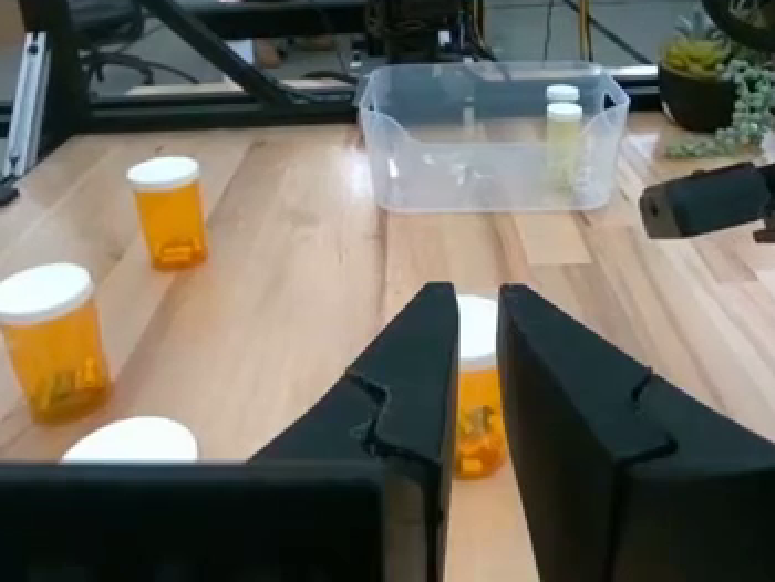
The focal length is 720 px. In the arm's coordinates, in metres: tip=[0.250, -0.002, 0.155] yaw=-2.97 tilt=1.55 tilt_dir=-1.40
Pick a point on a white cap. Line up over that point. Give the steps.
White cap: pixel (45, 293)
Where the gripper would land: below the picture
Gap right in the picture ≈ -0.184 m
Gap up in the picture ≈ 0.192 m
Picture right, in the arm's axes = (cos(yaw), sin(yaw)) = (cos(-2.97), sin(-2.97)) = (-0.985, -0.171)
Picture up, in the arm's axes = (-sin(yaw), cos(yaw)) = (0.171, -0.985)
Move = gap right × picture right + gap up × picture up = -0.184 × (-0.985, -0.171) + 0.192 × (0.171, -0.985) = (0.214, -0.158) m
Target = tip + move = (0.250, -0.002) + (0.214, -0.158) = (0.464, -0.160) m
Length of the move = √(0.214² + (-0.158)²) = 0.266 m
Lined up already (within 0.02 m)? 0.266 ≥ 0.02, so no
